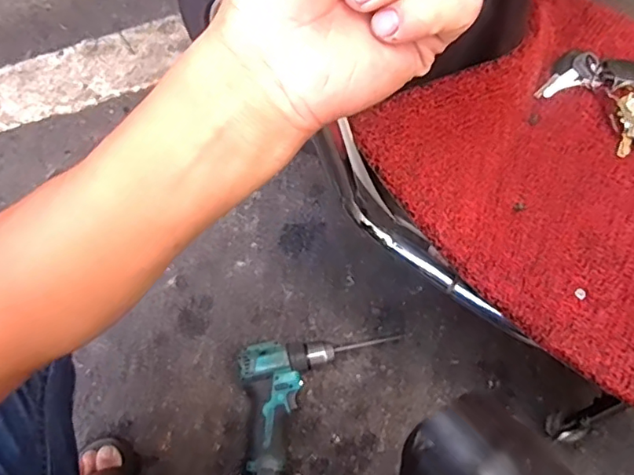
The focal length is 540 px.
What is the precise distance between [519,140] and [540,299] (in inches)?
7.43

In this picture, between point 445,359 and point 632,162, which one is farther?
point 445,359

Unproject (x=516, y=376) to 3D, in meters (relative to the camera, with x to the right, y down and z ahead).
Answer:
(0.297, 0.207, 0.794)

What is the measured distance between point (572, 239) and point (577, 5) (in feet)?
1.013

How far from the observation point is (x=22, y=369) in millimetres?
310

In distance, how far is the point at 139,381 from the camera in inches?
31.80

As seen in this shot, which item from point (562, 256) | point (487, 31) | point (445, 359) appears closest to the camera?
point (487, 31)

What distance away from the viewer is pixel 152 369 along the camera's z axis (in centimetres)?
81.4

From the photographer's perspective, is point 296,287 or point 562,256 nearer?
point 562,256

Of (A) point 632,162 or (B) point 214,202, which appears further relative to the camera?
(A) point 632,162

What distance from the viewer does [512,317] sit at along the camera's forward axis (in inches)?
19.48

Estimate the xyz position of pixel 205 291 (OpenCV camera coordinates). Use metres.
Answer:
(-0.177, 0.086, 0.856)

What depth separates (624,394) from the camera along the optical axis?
46.8cm

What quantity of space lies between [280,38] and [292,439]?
0.680 m

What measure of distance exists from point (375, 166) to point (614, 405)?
1.492 ft

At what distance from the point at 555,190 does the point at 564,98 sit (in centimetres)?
12.1

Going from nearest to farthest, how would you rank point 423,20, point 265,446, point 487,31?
point 423,20, point 487,31, point 265,446

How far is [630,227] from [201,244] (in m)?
0.619

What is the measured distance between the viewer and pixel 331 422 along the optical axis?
774 mm

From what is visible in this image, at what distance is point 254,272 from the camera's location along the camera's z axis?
0.867 metres

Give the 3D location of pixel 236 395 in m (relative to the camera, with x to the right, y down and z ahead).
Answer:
(-0.118, 0.231, 0.790)

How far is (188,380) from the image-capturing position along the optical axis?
0.806m

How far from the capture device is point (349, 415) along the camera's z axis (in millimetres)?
775
